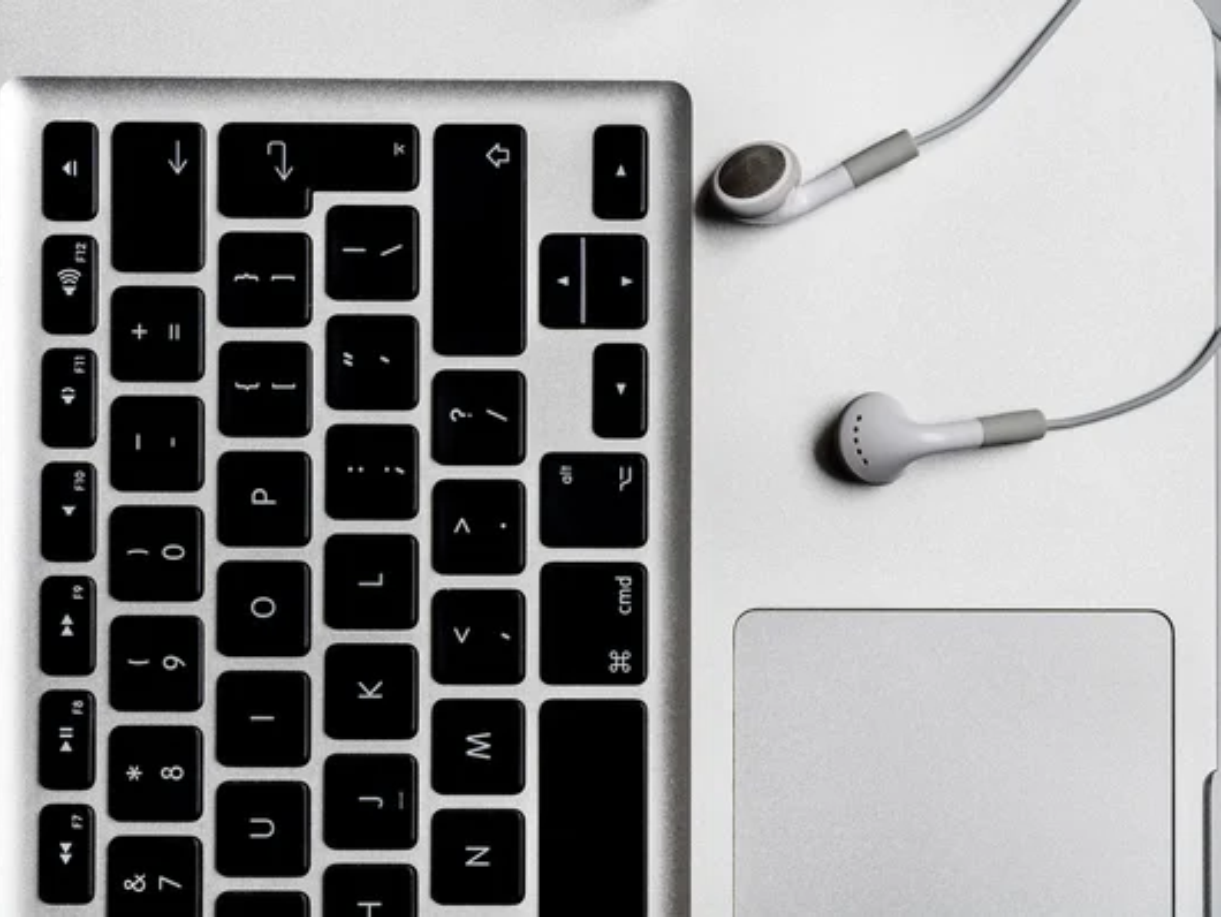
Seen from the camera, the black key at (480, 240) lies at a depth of 10.3 inches.
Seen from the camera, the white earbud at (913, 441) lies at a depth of 10.0 inches.
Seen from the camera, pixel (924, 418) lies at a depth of 10.4 inches.
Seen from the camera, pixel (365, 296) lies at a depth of 10.3 inches.
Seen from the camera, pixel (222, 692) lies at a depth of 10.3 inches.
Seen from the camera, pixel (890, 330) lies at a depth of 10.4 inches.
